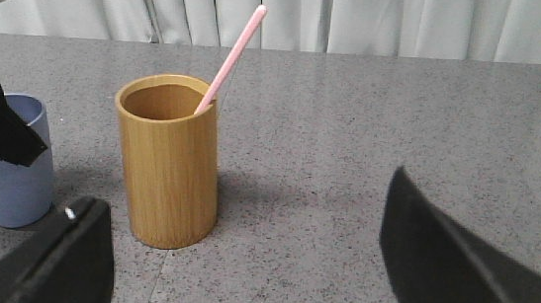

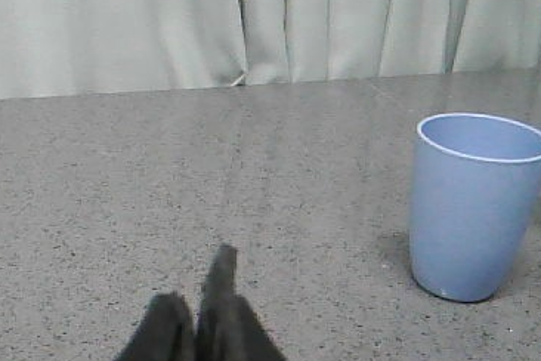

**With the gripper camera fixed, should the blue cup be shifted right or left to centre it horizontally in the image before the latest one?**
Right.

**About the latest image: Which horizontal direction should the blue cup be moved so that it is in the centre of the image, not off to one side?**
Left.

